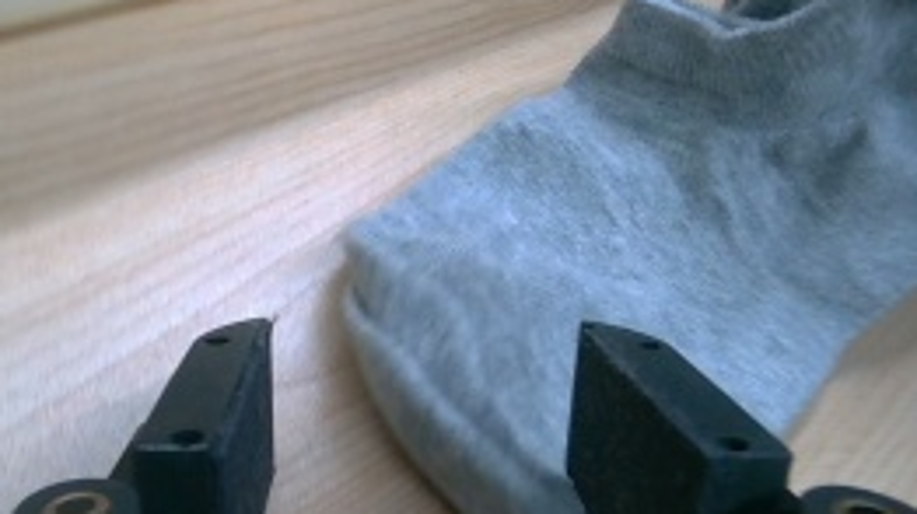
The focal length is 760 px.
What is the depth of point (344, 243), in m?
0.14
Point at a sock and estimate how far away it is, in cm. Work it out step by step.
Pixel: (691, 218)
Edges: (614, 27), (866, 327)
Size in pixels = √((866 - 614)² + (327 - 27)²) = 392 px
Real size ≈ 7.6 cm
Depth = focal length × real size / size in pixels = 760 × 7.6 / 392 = 14.7 cm
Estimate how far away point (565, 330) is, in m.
0.12
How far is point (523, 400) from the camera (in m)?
0.11
